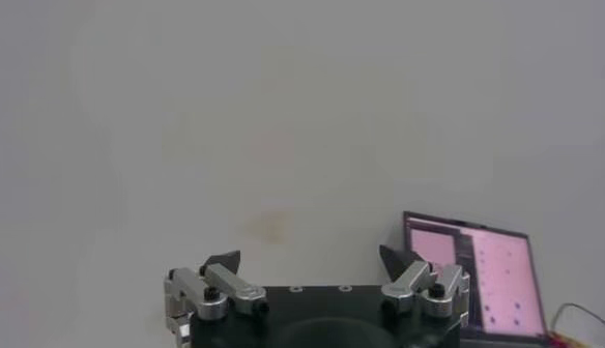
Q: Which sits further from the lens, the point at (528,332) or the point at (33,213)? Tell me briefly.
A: The point at (528,332), I'd say.
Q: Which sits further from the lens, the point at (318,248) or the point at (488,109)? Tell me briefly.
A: The point at (488,109), I'd say.
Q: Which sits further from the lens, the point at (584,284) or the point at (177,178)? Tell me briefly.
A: The point at (584,284), I'd say.
